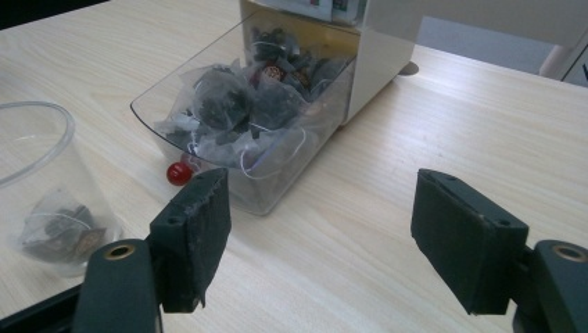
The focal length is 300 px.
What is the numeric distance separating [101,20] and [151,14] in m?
0.08

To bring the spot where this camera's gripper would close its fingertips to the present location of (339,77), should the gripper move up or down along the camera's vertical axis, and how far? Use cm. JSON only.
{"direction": "up", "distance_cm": 7.2}

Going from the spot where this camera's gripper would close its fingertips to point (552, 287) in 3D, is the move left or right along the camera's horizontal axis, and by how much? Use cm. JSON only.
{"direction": "right", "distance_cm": 3.8}

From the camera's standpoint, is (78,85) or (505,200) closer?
(505,200)

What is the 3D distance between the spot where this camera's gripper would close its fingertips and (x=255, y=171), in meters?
0.08

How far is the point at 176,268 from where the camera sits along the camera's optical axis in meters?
0.07

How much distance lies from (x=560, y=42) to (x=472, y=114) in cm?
138.0

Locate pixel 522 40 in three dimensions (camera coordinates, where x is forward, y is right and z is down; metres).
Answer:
(1.357, 1.037, -0.569)

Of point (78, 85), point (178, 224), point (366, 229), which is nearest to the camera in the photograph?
point (178, 224)

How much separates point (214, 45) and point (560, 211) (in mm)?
314

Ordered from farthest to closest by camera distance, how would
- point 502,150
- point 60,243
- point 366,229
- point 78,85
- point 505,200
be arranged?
point 78,85 → point 502,150 → point 505,200 → point 366,229 → point 60,243

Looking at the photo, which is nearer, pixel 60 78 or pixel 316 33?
pixel 316 33

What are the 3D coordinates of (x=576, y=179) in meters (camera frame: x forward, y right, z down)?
(0.261, 0.246, 0.012)

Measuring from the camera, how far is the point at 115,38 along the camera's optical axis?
442mm

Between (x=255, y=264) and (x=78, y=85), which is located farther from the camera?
(x=78, y=85)

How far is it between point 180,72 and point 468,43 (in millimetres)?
1624

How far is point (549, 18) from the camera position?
1.21 metres

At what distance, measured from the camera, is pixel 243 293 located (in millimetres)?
187

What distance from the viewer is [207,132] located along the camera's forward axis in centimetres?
21.7

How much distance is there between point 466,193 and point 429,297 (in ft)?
0.45

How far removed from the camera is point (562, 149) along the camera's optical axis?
0.29 meters

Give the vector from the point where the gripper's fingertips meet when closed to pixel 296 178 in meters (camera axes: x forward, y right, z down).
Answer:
(0.142, -0.007, 0.004)

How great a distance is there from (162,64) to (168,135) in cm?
19.9

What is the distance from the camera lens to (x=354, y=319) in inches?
6.99

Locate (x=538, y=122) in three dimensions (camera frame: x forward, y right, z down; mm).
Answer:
(317, 260, -46)

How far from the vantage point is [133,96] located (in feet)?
1.10

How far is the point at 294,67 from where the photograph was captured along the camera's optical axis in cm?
26.7
